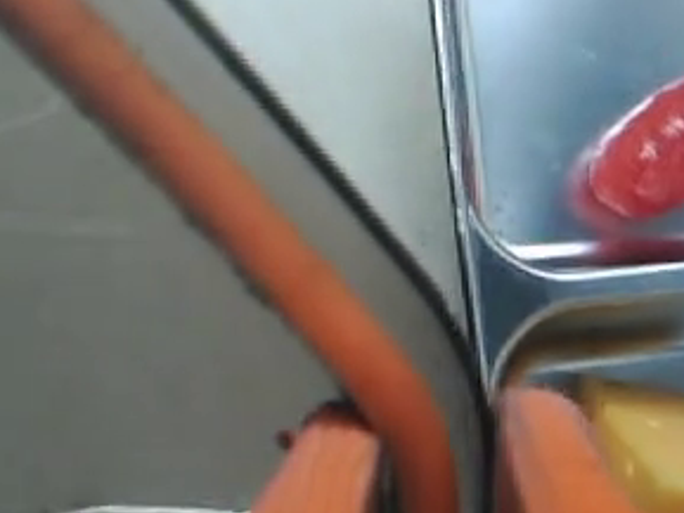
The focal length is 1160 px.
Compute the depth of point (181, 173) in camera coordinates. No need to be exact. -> 4 inches
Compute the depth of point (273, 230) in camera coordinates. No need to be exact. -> 4 inches
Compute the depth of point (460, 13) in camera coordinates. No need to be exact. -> 12 inches
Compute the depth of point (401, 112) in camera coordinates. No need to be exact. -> 12 inches
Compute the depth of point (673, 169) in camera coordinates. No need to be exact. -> 11 inches
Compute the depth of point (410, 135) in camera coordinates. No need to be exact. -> 12 inches
